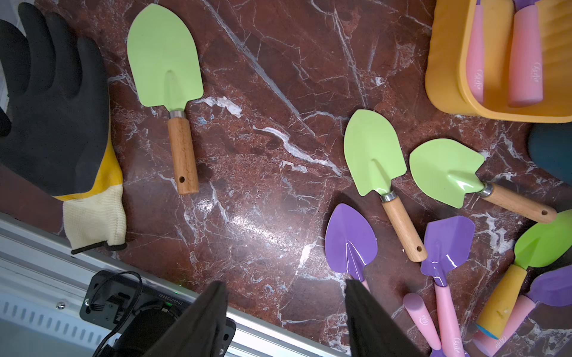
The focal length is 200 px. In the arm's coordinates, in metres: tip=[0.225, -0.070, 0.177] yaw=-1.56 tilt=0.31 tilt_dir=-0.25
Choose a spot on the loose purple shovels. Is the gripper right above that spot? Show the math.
Loose purple shovels: at (351, 238)
Spot straight below the gripper: (274, 195)
Error right in the image ≈ 0.103 m
Error up in the image ≈ -0.057 m
Image right, in the arm's axes = (cos(yaw), sin(yaw)) = (cos(-1.56), sin(-1.56)) = (0.011, -1.000)
Image up, in the arm's axes = (-sin(yaw), cos(yaw)) = (1.000, 0.011)
Move = error right * image right + error up * image up = 0.103 * (0.011, -1.000) + (-0.057) * (1.000, 0.011) = (-0.056, -0.104) m
Target = tip + move = (0.225, -0.070) + (-0.056, -0.104) = (0.169, -0.174) m
Distance to move = sqrt((-0.056)^2 + (-0.104)^2) = 0.118 m
Lined up (within 0.02 m)? 0.118 >= 0.02, so no
